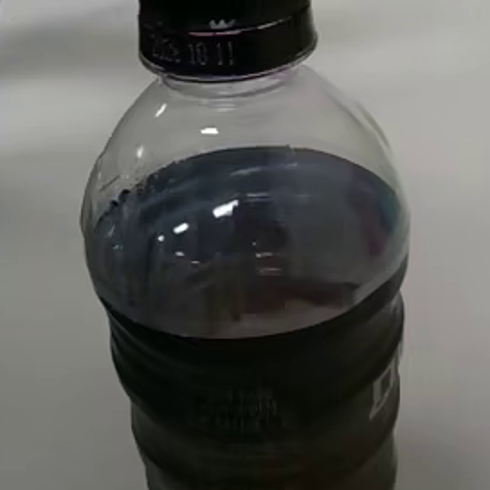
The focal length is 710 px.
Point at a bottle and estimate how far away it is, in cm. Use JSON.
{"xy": [254, 303], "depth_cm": 12.4}
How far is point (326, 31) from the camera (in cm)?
56.7
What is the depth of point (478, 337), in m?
0.281
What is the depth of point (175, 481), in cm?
15.9
